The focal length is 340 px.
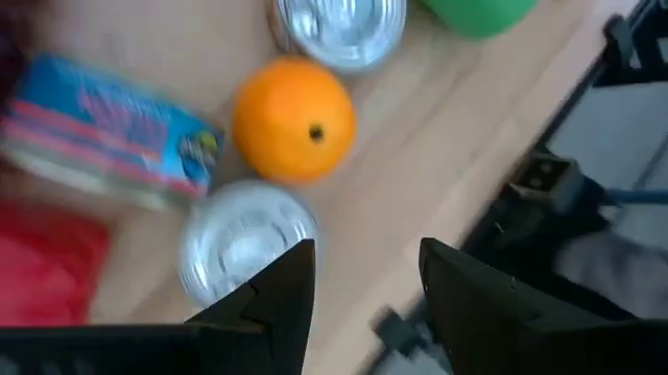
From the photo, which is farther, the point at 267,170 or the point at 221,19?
the point at 221,19

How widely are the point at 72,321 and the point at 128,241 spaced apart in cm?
5.9

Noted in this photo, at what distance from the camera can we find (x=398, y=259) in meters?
0.296

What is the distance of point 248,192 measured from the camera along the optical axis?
19.9 centimetres

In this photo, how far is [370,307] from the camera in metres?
0.290

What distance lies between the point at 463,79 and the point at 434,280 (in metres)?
0.258

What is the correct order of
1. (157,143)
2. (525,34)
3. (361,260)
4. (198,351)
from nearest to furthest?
1. (198,351)
2. (157,143)
3. (361,260)
4. (525,34)

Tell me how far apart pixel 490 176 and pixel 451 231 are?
69 millimetres

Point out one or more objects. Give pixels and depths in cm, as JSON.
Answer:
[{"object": "blue-labelled can", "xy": [104, 131], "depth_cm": 12.8}, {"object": "silver-topped can", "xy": [247, 242], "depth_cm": 19.9}]

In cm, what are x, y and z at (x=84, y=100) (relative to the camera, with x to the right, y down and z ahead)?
(-9.6, -3.5, 12.7)

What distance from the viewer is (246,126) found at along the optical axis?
0.178 metres

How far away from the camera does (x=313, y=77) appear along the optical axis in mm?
181

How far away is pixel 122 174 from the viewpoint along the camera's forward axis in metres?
0.133

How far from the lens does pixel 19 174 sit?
0.587 ft

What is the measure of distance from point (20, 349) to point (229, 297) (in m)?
0.035

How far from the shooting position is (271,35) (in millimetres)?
224

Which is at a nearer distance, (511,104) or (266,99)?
(266,99)

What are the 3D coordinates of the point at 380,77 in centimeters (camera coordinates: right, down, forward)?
(3.4, -8.9, 26.4)
